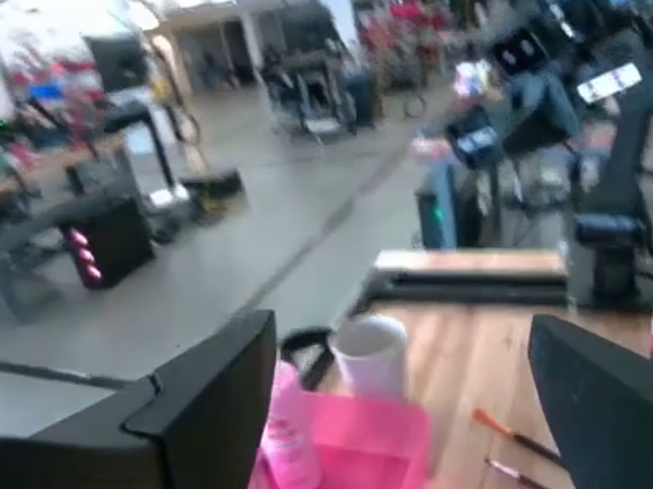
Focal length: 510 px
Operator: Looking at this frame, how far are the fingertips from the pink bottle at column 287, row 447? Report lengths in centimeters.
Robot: 41 cm.
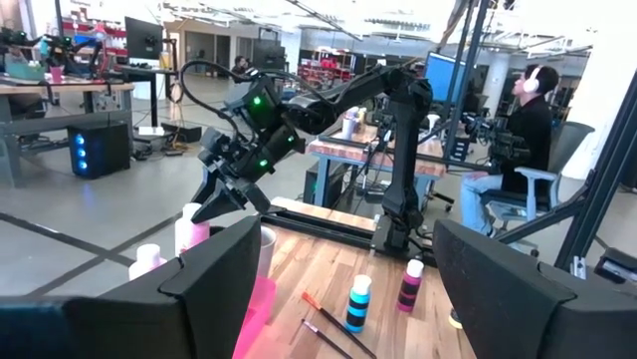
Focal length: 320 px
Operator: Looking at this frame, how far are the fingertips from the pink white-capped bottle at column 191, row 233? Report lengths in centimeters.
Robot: 43 cm.
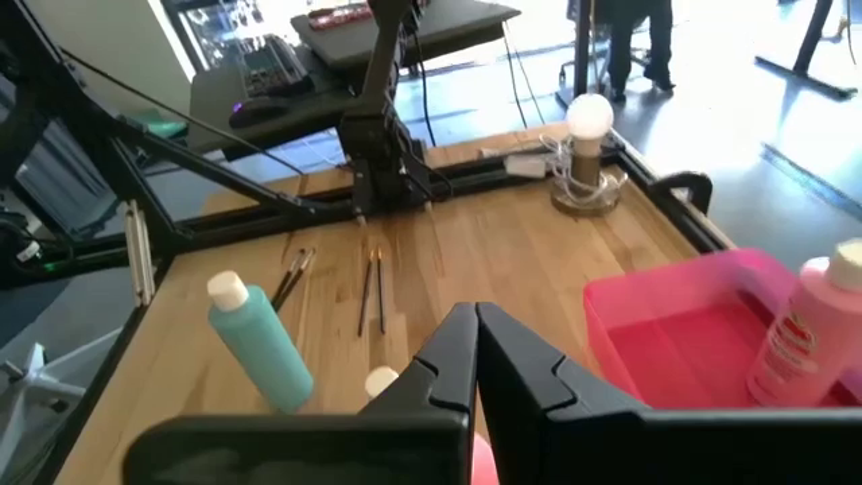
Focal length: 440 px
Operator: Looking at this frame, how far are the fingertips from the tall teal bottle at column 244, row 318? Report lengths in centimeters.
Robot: 31 cm.
